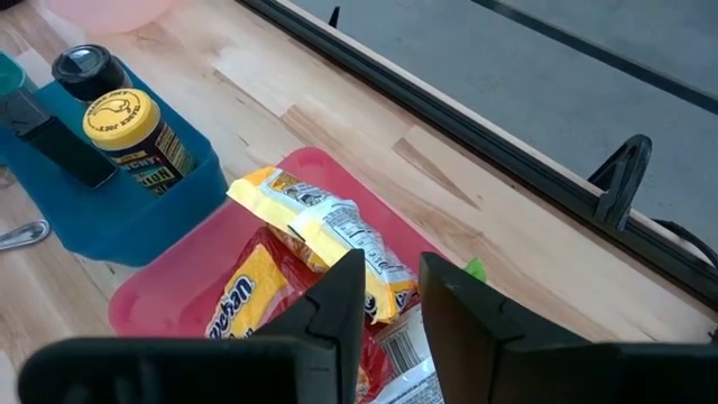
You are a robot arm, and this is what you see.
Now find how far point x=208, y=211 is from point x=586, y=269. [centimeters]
33.4 cm

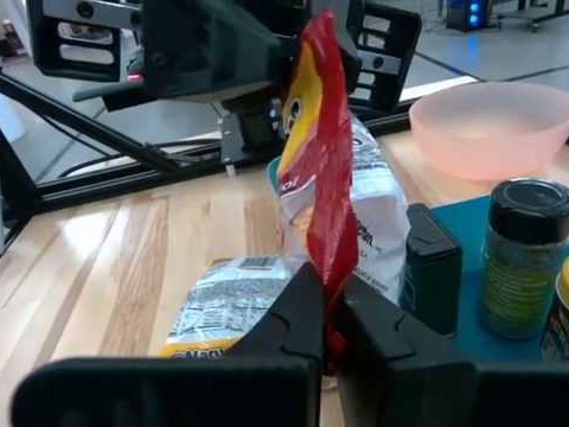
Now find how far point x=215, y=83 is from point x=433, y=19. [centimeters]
604.0 cm

